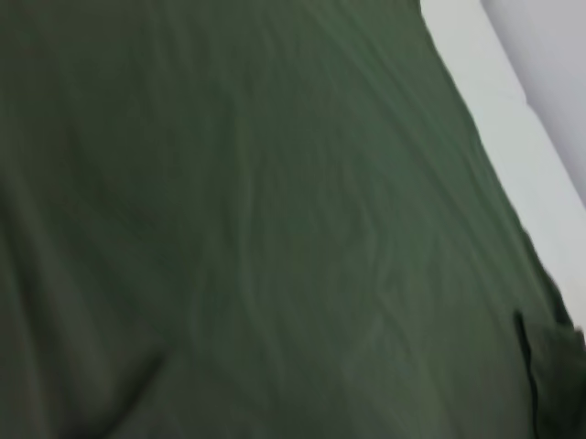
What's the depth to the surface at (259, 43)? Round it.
Somewhere near 14 inches.
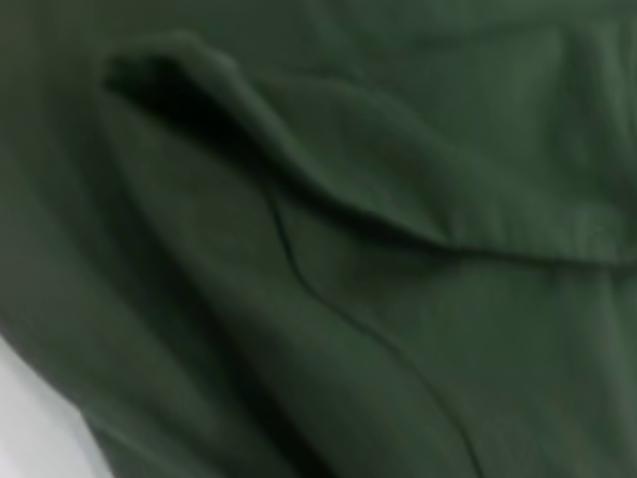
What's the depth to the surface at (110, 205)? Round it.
Somewhere near 9 inches.
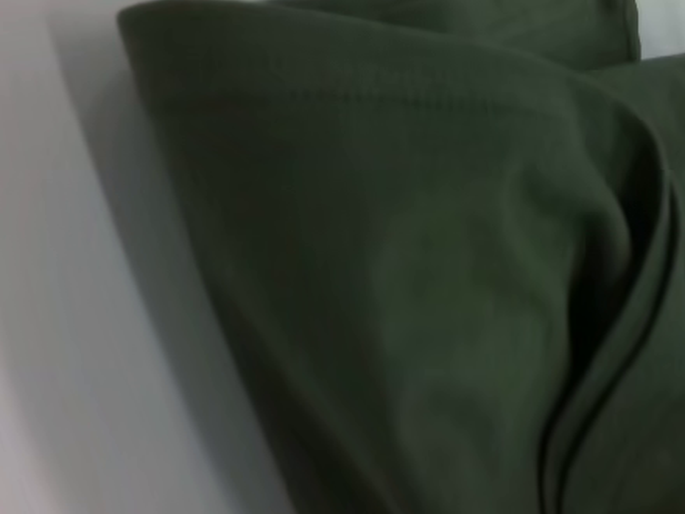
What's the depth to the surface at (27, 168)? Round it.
Somewhere near 7 inches.
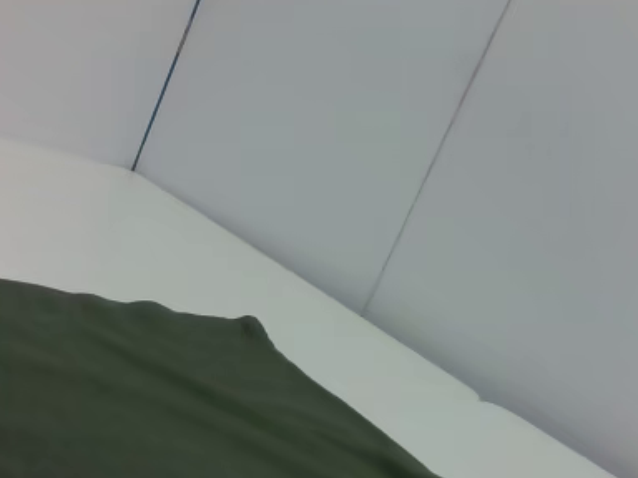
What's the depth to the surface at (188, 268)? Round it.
Somewhere near 37 inches.
